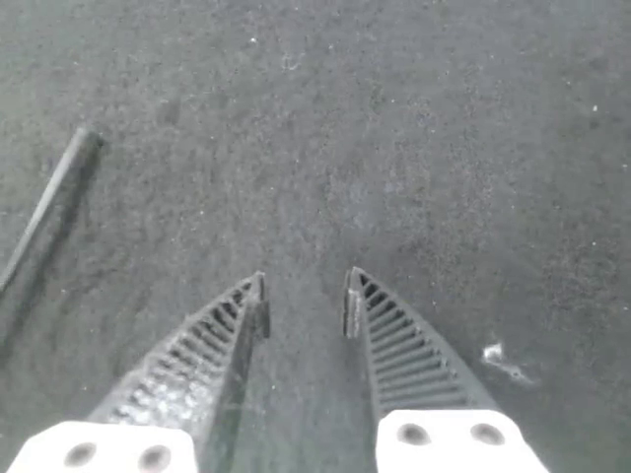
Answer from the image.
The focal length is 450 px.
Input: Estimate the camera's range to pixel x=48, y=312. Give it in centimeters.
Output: 16.6
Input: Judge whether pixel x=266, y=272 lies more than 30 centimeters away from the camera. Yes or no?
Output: no
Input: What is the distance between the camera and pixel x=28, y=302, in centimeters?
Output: 16.8
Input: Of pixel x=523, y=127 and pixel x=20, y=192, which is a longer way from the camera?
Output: pixel x=20, y=192
